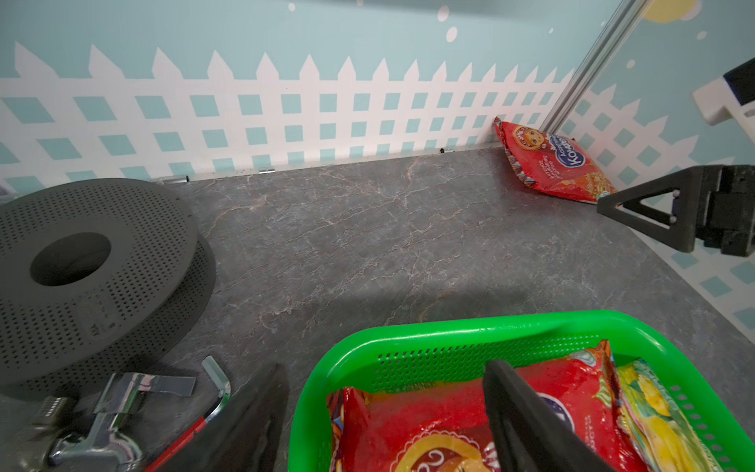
gripper has to go left to reach the glossy red candy bag at pixel (420, 430)? Answer yes or no. Answer: No
How far left/right must the TCP travel to sit in line with the green basket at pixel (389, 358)? (in cm) Answer: 0.8 centimetres right
Is the green basket beyond where the jaws end up after a 4 centimetres advance along their pointing direction? Answer yes or no. Answer: Yes
What's the along-axis gap between the gripper tips and the glossy red candy bag at pixel (420, 430)? (in cm) Answer: Roughly 2.9 centimetres
Vertical misalignment, gripper frame, to the glossy red candy bag at pixel (420, 430): how much and which way? (in cm) Answer: 8.6 centimetres down
